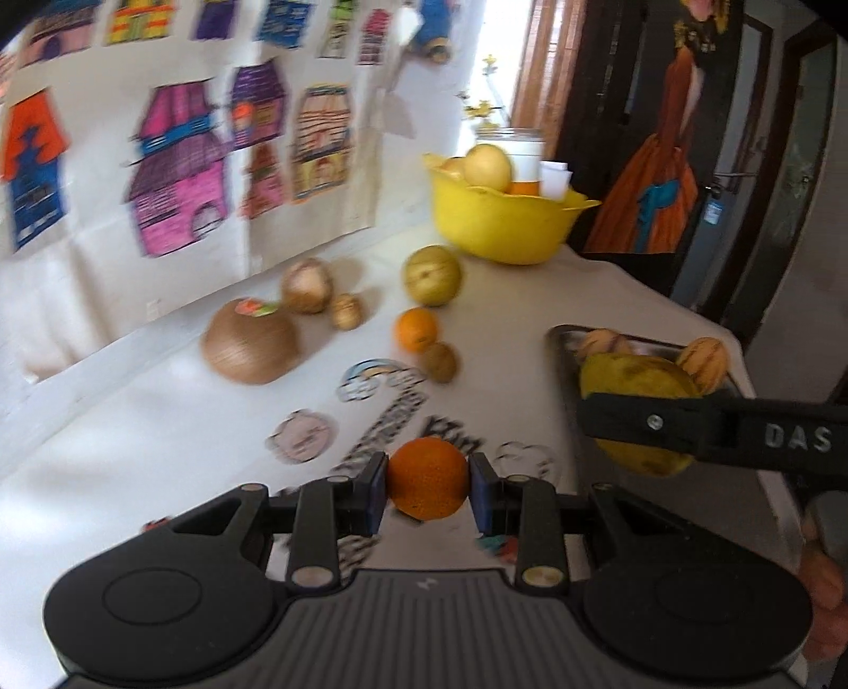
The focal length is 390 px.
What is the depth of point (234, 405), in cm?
21.9
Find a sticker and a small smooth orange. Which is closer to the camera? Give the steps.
Sticker: pixel (178, 187), depth: about 19.1 cm
Small smooth orange: pixel (428, 472), depth: about 13.3 cm
Depths: 13.3 < 19.1
Answer: small smooth orange
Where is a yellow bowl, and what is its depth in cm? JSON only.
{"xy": [519, 230], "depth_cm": 39.3}
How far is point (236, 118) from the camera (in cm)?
19.9
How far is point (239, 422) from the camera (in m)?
0.211
